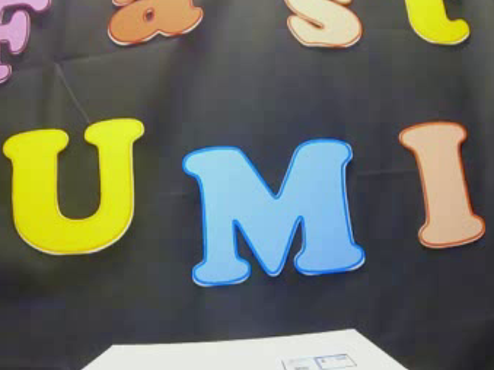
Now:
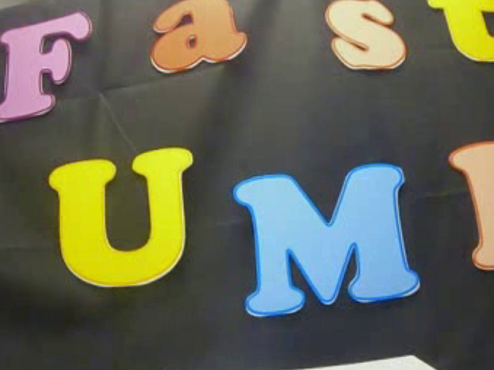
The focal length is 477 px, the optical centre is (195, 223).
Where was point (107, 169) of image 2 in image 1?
[60, 138]
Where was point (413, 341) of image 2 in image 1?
[354, 315]
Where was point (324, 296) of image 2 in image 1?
[269, 268]
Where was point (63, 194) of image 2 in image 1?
[16, 162]
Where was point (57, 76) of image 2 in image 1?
[15, 47]
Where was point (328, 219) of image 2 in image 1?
[276, 192]
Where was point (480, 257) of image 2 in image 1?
[426, 235]
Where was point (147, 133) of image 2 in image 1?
[101, 103]
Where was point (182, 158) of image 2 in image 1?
[134, 128]
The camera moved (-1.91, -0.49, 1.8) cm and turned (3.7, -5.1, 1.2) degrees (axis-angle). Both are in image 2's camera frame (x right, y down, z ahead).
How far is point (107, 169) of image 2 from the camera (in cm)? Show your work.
Same point in image 1: (60, 138)
Lens distortion: too large to triangulate
Estimated depth ≈ 98.9 cm
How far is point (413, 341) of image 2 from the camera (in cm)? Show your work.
Same point in image 1: (354, 315)
Lens distortion: too large to triangulate
Estimated depth ≈ 80.2 cm
